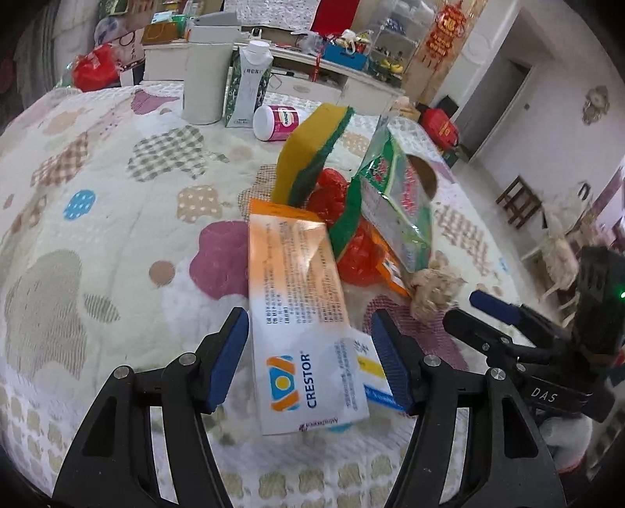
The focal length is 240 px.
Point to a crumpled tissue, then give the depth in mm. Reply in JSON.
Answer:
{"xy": [433, 289], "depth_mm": 176}

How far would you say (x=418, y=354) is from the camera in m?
0.080

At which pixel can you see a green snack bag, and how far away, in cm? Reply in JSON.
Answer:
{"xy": [394, 199], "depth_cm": 16.9}

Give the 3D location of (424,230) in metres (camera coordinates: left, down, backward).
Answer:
(-0.101, -0.022, -0.194)

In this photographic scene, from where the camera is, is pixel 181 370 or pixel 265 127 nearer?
pixel 181 370

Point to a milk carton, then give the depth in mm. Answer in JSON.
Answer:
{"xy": [250, 85], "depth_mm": 256}

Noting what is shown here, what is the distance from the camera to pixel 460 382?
0.214ft

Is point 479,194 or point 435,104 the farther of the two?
point 479,194

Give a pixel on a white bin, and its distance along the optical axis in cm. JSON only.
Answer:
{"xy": [205, 74], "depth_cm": 22.8}

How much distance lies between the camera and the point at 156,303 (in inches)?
5.60

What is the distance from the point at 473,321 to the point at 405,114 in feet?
6.328

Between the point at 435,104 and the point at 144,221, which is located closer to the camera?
the point at 144,221

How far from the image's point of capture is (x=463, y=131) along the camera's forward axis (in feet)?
10.153

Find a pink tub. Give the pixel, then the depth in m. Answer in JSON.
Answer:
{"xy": [279, 120], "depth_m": 0.275}

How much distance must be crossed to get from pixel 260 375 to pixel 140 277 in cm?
11.9

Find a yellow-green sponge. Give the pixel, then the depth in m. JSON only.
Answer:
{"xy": [308, 152], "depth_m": 0.148}

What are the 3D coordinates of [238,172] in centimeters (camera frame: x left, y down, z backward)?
(7.7, -9.1, -24.4)

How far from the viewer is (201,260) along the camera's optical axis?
17.5 centimetres

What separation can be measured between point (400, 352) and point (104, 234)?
0.759 ft

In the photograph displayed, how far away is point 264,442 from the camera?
0.113 metres

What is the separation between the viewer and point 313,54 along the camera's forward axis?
1230 millimetres

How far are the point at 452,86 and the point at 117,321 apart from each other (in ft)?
8.704

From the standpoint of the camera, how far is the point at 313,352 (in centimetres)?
11.7
